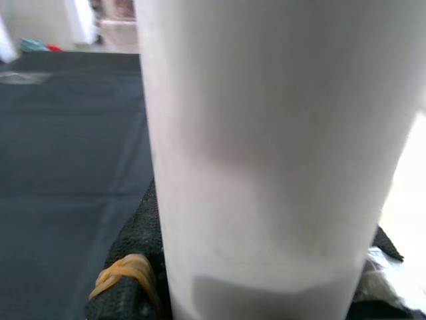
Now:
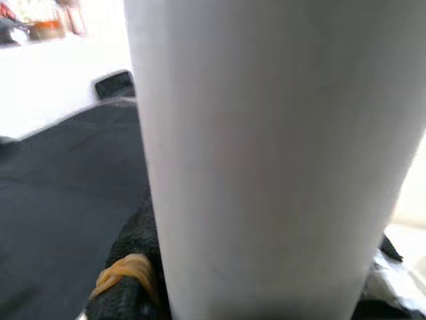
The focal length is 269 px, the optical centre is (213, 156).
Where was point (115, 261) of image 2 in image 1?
on the gripper
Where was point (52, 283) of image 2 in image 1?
[25, 309]
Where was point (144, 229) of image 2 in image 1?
on the gripper
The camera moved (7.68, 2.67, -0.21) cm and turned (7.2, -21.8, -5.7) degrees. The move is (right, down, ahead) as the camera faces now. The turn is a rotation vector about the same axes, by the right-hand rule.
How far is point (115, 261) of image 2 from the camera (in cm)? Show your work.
Same point in image 1: it moves with the camera, so can't triangulate
Estimated depth: about 6.3 cm
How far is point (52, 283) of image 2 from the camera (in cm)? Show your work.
Same point in image 1: (25, 309)
Lens distortion: small
With the camera's turn undone = (25, 309) rotated by (-7.2, 21.8, 5.7) degrees = (129, 312)
Disparity in x = 129 - 52 = 77 px
Pixels from centre = 129 - 213 = -84 px
Depth = (focal length * move right - pixels from centre * move ahead) / disparity = (269 * 7.68 - (-84) * (-0.21)) / 77 = (2065.92 - 17.64) / 77 = 2048.28 / 77 = 26.6 cm
